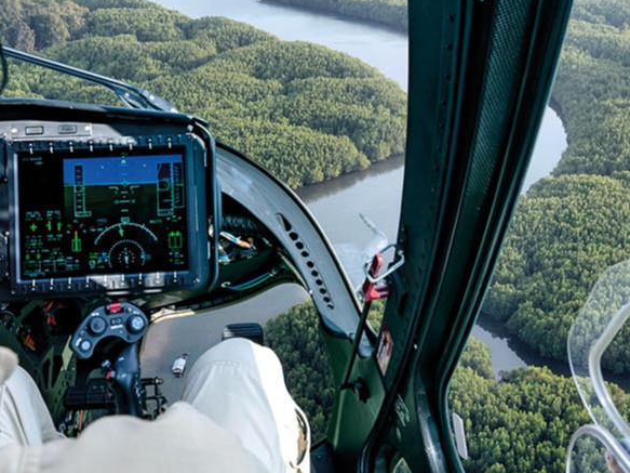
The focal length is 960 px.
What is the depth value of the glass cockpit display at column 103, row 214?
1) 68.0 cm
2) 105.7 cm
2
